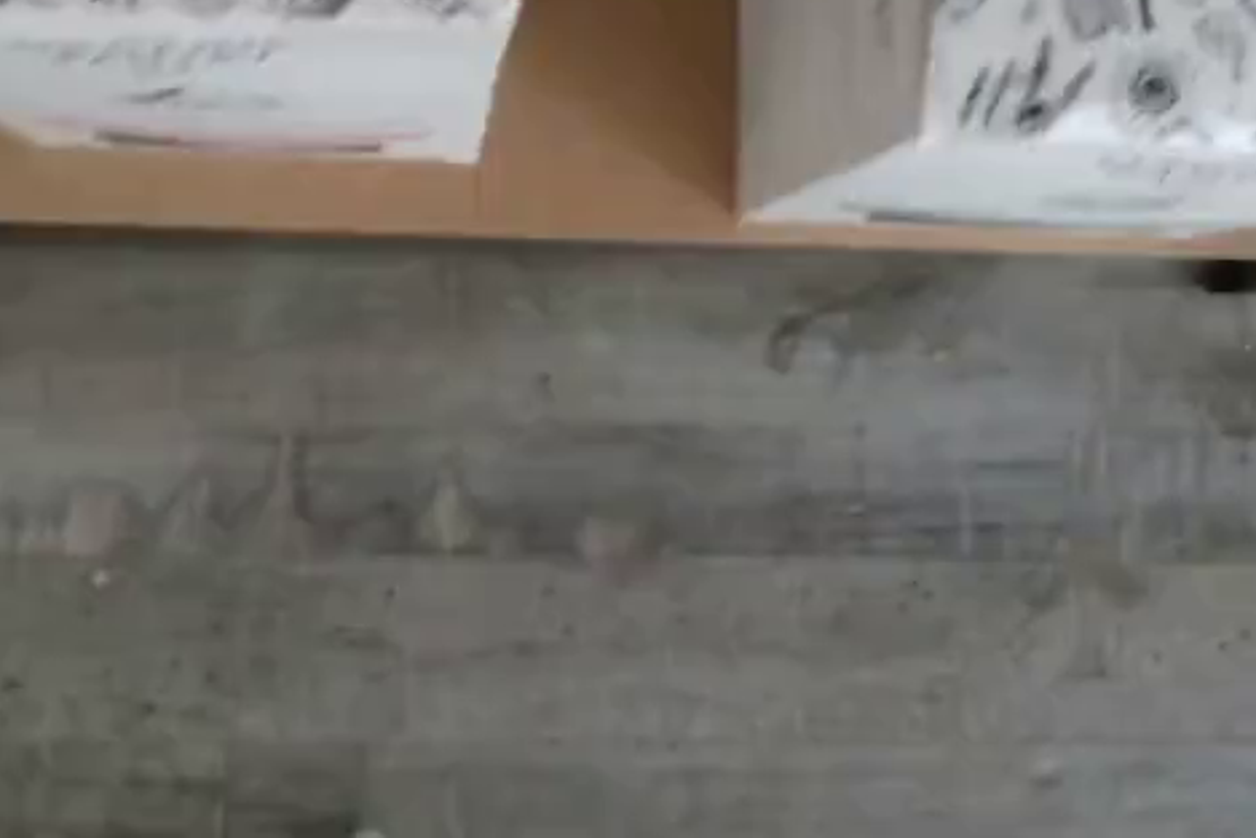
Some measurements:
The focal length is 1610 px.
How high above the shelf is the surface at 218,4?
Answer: About 182 mm.
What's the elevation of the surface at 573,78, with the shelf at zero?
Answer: About 0 mm.
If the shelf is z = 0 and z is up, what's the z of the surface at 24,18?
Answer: About 181 mm.
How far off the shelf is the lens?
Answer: About 440 mm.
